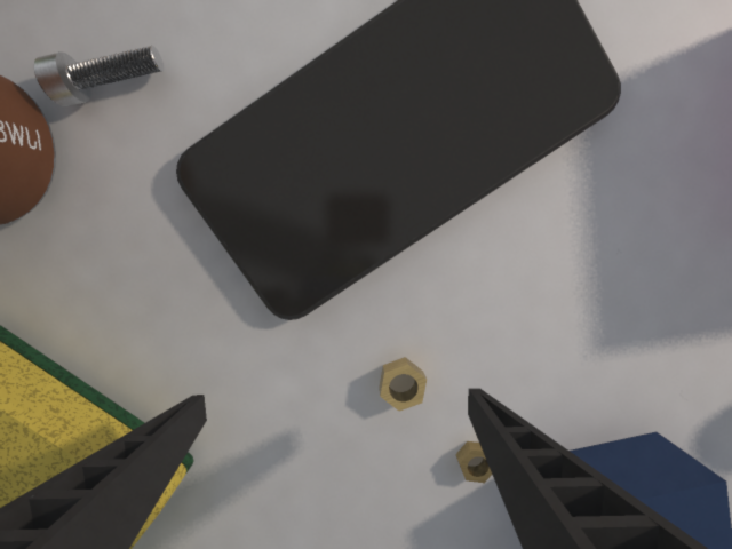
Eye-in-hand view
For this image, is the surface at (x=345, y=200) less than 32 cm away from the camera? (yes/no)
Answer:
Yes.
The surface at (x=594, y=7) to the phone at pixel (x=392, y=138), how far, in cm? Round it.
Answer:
About 9 cm, straight-line.
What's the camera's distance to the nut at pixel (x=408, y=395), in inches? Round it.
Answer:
I'd estimate 6 in.
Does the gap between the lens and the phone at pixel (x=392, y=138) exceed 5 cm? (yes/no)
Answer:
Yes.
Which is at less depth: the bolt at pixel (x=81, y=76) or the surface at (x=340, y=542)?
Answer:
That would be the bolt at pixel (x=81, y=76).
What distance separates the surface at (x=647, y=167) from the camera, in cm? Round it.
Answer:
It's about 15 cm away.
